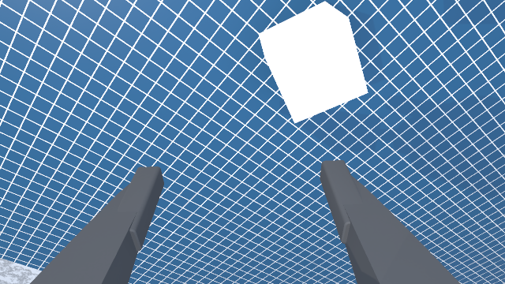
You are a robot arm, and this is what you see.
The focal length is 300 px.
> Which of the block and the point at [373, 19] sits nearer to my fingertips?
the block
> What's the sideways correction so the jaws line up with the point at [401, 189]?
right: 17.9 cm
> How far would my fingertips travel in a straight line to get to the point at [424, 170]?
27.2 cm
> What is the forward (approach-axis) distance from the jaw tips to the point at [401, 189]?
14.8 cm
